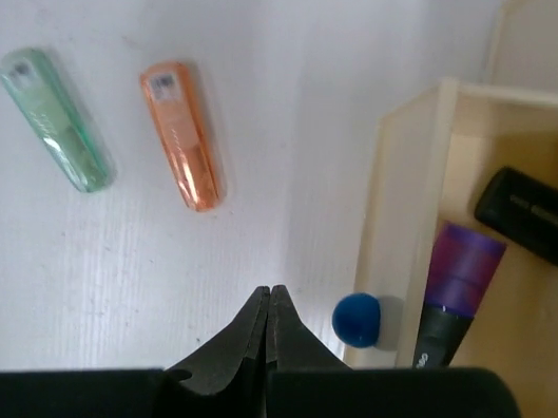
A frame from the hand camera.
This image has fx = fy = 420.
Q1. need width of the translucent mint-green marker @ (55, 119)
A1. About 2.9 cm.

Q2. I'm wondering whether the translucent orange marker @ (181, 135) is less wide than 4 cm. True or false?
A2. True.

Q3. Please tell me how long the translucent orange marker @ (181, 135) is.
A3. About 8.5 cm.

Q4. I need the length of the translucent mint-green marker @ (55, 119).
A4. About 8.8 cm.

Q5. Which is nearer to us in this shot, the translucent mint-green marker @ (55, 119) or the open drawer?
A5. The open drawer.

